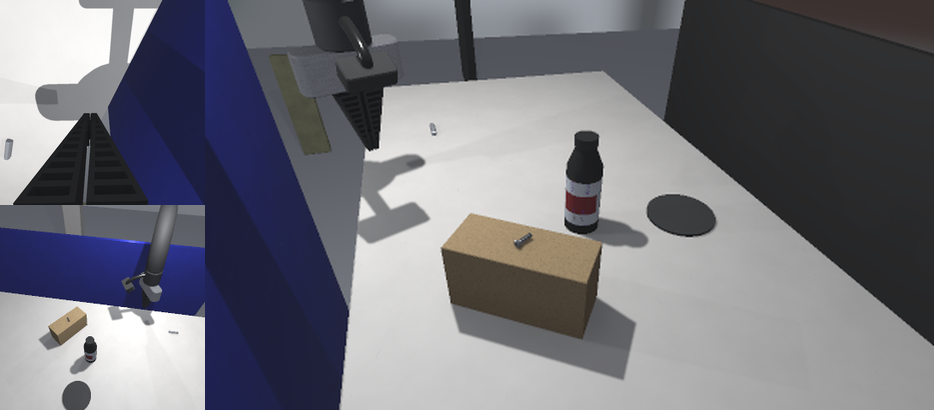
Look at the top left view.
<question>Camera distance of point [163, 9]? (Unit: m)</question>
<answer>0.736 meters</answer>
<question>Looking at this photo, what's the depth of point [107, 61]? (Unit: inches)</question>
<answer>7.2 inches</answer>
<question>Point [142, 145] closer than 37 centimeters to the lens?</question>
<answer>no</answer>
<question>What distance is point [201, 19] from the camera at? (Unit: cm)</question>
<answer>43.8 centimeters</answer>
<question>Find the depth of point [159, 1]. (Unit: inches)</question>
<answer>6.0 inches</answer>
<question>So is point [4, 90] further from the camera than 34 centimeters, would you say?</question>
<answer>no</answer>
